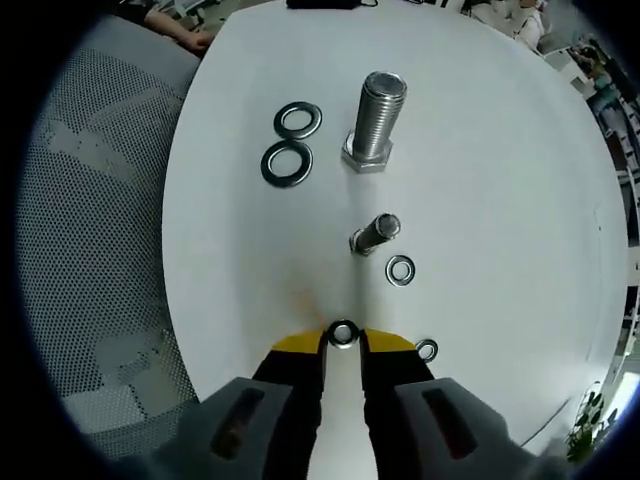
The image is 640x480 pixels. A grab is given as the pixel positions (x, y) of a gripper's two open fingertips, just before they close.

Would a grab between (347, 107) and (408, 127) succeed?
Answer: Yes

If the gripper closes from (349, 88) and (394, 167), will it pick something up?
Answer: Yes

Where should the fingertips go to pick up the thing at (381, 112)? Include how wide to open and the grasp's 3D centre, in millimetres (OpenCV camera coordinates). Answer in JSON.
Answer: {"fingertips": [[333, 91], [415, 168]], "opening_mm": 66, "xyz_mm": [20, -61, 98]}

